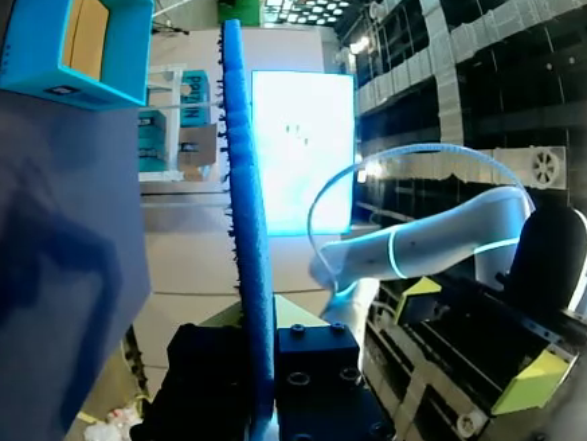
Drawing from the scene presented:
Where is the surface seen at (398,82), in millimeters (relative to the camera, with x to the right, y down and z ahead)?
(2397, -2956, 5459)

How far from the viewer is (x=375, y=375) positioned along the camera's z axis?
6.249m

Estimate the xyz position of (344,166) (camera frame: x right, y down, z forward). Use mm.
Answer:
(336, -348, 1809)

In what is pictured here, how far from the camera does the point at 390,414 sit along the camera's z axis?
18.613 ft

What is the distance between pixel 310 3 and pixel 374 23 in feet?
6.022

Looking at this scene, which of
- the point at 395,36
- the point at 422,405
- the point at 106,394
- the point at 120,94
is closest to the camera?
the point at 120,94

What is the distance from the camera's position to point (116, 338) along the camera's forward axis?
2.130 ft

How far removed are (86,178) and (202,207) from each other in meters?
1.575

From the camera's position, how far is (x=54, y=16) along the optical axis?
7.87 inches

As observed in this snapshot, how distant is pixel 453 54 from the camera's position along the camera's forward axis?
12.675ft

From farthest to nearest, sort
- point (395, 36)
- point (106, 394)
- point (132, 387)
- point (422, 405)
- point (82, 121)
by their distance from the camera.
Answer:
point (395, 36) > point (422, 405) > point (132, 387) > point (106, 394) > point (82, 121)

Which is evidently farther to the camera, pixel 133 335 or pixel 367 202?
pixel 367 202

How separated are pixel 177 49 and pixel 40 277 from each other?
2502mm

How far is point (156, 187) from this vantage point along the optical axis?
2.058 m

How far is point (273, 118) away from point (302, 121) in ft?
0.612

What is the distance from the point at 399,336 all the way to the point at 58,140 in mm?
6778

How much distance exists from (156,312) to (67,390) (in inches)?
77.44

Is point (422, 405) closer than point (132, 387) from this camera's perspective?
No

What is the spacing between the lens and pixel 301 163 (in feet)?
5.783

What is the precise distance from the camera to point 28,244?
32.8 centimetres

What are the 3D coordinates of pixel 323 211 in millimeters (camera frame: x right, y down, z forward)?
(195, -56, 1867)

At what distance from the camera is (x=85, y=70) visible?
1.486ft
